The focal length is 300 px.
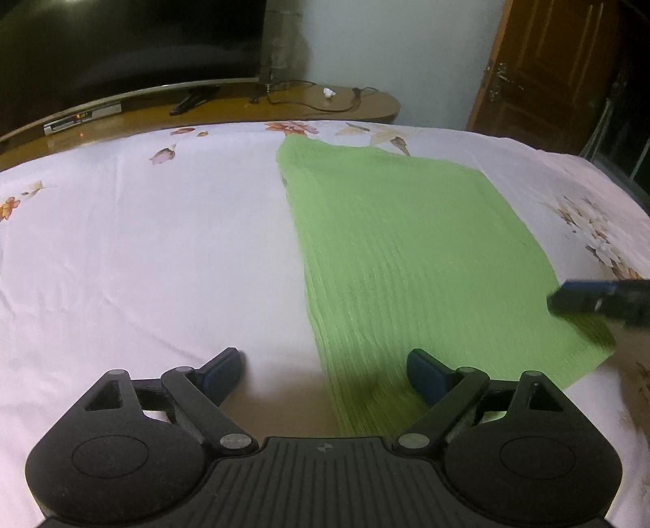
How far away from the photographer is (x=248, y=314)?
189 millimetres

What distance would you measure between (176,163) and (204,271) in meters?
0.170

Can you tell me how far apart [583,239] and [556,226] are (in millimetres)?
68

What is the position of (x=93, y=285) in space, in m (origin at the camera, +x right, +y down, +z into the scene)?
(-0.170, 0.006, 0.177)

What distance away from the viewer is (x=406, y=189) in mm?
308

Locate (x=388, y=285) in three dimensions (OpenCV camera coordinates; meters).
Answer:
(0.044, 0.006, 0.219)

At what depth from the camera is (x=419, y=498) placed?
43mm

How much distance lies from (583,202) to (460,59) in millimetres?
915

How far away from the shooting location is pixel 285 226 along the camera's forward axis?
0.247 meters

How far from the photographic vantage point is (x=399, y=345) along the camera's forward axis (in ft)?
0.620

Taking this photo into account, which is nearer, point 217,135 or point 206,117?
point 217,135

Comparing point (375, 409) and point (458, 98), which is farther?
point (458, 98)

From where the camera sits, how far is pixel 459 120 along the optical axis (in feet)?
3.967

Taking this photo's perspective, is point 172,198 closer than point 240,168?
Yes

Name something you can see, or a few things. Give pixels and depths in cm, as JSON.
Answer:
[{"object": "bed", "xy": [142, 244], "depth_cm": 21.1}, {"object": "green knit garment", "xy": [406, 260], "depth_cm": 23.8}]

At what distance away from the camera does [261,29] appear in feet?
1.869

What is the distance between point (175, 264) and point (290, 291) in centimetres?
8.7

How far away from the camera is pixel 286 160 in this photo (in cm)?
31.5
